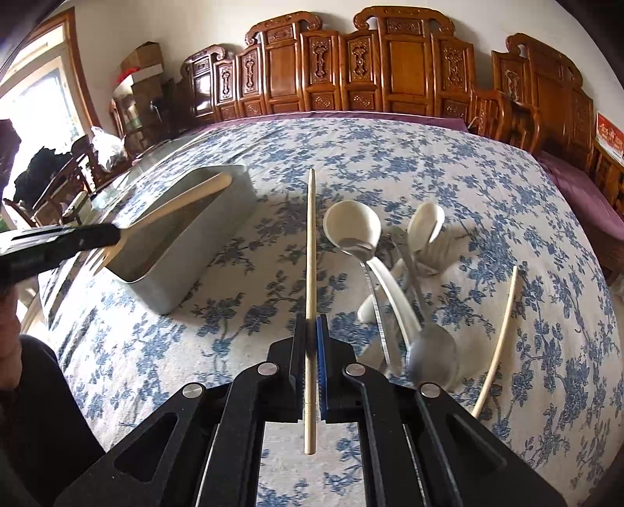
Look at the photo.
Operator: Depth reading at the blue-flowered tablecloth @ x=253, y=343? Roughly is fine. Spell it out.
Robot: eighteen centimetres
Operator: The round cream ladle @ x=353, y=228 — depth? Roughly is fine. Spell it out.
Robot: twenty-four centimetres
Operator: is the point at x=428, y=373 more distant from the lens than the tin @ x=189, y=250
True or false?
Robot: false
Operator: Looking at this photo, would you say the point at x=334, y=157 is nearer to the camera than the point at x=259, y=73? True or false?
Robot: true
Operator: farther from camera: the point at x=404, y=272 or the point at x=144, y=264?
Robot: the point at x=144, y=264
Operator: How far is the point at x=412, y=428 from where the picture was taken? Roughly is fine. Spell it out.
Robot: six centimetres
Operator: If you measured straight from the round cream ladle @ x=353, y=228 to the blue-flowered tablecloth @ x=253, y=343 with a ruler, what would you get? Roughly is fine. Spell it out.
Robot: fifteen centimetres
